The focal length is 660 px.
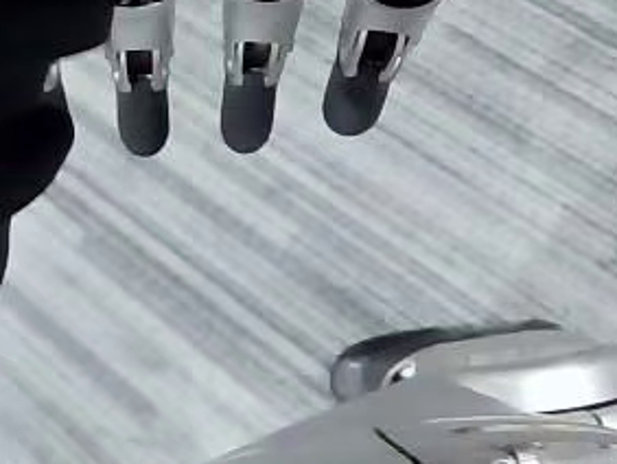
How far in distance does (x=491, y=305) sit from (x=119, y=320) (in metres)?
0.33

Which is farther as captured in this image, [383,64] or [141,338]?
[141,338]

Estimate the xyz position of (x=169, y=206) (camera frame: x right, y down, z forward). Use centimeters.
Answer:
(-13.1, -2.5, 62.2)

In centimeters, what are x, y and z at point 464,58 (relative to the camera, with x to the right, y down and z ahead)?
(13.0, -14.8, 62.5)

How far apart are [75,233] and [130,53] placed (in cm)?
50.6

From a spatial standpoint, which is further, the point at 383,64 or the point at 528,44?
the point at 528,44

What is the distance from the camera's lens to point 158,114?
181 mm

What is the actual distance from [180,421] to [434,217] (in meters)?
0.29

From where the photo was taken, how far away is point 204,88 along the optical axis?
2.076 feet

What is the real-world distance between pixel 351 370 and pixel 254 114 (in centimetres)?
42.7

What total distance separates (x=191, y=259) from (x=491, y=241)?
26.1 centimetres

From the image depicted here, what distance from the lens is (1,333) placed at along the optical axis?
2.036ft

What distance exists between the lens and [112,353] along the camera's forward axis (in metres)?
0.61

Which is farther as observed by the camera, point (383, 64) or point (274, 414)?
point (274, 414)

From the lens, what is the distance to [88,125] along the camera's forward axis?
0.64 metres

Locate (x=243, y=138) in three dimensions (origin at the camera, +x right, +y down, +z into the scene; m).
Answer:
(-0.019, -0.027, 0.198)

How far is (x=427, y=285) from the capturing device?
0.60 m

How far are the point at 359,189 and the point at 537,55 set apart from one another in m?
0.18

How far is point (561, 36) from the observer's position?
62.4cm

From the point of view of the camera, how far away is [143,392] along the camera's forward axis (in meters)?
0.61

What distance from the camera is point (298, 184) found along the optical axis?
62.2 cm
